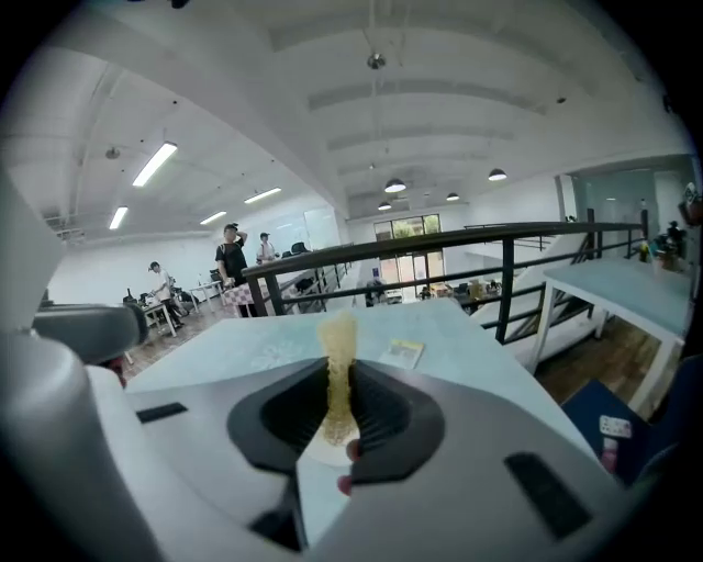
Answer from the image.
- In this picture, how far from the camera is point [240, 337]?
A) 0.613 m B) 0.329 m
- A
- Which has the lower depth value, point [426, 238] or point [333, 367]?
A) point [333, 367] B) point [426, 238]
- A
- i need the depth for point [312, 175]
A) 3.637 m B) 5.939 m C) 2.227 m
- C
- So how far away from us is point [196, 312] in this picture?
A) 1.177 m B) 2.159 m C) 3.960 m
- C
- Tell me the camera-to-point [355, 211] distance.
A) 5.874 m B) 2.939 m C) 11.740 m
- A
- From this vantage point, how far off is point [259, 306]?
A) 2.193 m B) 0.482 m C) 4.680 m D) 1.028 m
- D
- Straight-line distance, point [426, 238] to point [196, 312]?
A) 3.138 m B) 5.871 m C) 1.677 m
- B
